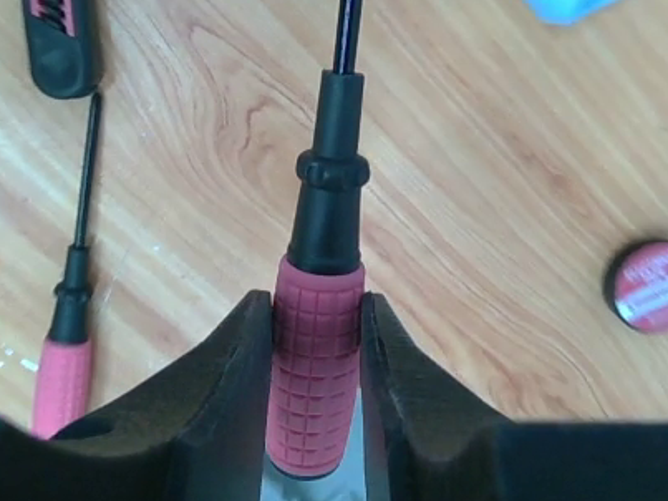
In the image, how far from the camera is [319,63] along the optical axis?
26.0 centimetres

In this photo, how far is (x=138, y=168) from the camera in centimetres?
27.2

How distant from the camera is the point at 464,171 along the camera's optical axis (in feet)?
0.909

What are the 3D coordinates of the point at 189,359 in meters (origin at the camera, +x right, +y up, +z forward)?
(-0.023, -0.017, 0.104)

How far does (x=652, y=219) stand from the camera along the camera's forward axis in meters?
0.287

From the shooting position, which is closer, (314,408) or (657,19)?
(314,408)

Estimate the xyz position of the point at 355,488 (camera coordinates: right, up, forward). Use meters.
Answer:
(0.011, -0.116, 0.319)

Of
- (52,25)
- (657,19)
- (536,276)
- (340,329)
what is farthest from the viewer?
(536,276)

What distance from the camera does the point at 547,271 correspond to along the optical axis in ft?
0.964

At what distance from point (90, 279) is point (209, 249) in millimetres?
55

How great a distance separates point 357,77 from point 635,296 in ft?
0.691

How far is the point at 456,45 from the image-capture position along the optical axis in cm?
26.0

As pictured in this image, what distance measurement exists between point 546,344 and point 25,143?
24.8cm

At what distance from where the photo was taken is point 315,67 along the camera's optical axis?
0.261m

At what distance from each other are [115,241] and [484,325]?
6.74 inches

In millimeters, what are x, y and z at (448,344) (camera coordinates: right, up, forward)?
(54, -44, 304)

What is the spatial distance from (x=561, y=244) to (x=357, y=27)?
0.634ft

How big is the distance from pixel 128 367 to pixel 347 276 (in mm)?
194

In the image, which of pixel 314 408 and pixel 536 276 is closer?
pixel 314 408

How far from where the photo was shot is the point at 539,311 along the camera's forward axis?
0.300m

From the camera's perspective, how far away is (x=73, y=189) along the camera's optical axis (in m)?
0.274

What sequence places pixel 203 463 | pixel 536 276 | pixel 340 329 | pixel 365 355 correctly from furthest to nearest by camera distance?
1. pixel 536 276
2. pixel 340 329
3. pixel 365 355
4. pixel 203 463

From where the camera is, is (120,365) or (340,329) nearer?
(340,329)
